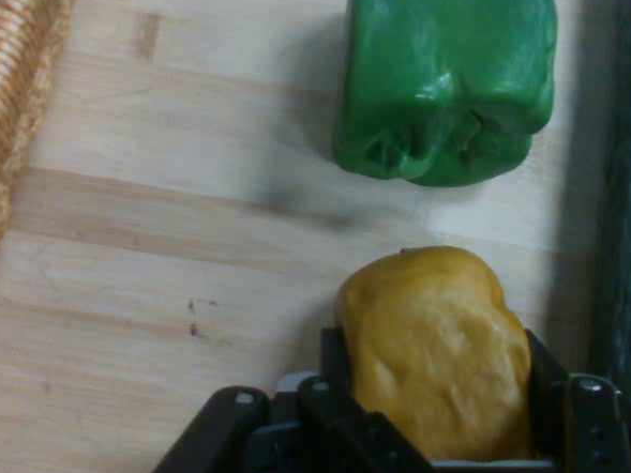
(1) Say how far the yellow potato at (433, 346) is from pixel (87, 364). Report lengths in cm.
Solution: Around 12.3 centimetres.
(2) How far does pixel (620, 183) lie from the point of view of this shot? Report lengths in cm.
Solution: The depth is 20.8 centimetres.
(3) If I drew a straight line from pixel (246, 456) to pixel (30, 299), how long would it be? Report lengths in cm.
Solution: Estimated: 12.8 centimetres.
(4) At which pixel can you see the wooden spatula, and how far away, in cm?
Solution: This photo doesn't show any wooden spatula.
